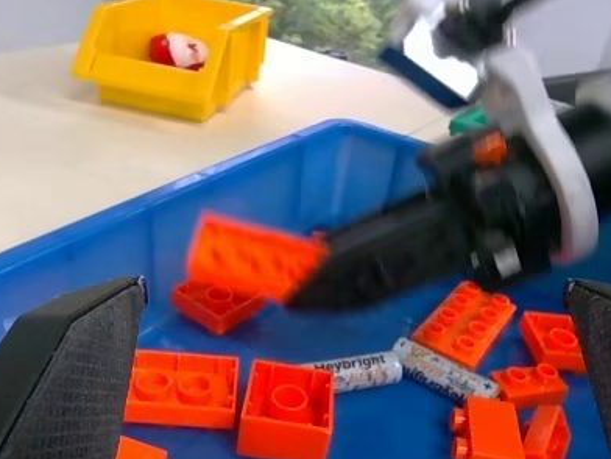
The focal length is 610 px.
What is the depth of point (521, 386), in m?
0.251
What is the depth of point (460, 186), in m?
0.217
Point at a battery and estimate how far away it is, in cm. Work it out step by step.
Location: (430, 369)
Edge pixels: (395, 352), (487, 397)
Size in pixels = sqrt((487 - 395)**2 + (397 - 352)**2) = 102 px
True size ~ 4.2 cm
Distance from the camera = focal length * true size / size in pixels = 610 * 4.2 / 102 = 25.1 cm
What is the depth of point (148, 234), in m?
0.250
